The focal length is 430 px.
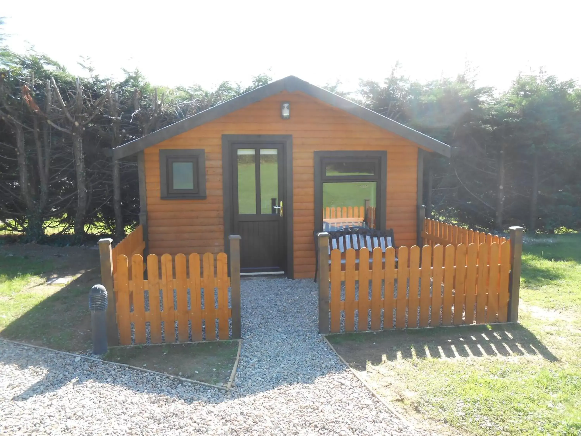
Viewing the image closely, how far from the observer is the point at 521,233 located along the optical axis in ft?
17.8

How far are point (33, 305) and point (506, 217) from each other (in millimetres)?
13410

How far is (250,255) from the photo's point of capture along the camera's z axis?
7945 millimetres

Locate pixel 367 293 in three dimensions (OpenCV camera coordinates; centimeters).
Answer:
(92, 90, 511)

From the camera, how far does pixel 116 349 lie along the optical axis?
4.62m

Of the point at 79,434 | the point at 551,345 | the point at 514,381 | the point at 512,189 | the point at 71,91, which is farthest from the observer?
the point at 512,189

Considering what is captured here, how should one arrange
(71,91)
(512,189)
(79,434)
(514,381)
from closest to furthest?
(79,434), (514,381), (71,91), (512,189)

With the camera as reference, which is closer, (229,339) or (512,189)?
(229,339)

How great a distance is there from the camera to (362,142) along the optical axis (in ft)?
25.8

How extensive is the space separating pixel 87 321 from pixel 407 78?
1422 cm

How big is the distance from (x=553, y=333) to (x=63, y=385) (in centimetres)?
528

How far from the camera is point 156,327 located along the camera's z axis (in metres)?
4.77

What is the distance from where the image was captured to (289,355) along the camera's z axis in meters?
4.48

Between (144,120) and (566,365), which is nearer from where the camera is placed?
(566,365)

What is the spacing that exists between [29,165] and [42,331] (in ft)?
25.2

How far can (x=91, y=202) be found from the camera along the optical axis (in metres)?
11.6

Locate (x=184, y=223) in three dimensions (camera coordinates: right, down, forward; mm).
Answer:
(-1887, 102, 7637)

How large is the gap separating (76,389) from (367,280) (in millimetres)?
3218

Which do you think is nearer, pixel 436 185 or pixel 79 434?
pixel 79 434

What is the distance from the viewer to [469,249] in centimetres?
534

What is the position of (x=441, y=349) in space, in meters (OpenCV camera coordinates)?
(1.62, 1.41, 4.61)

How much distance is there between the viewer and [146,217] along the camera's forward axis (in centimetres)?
748

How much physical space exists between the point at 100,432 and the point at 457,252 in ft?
13.8
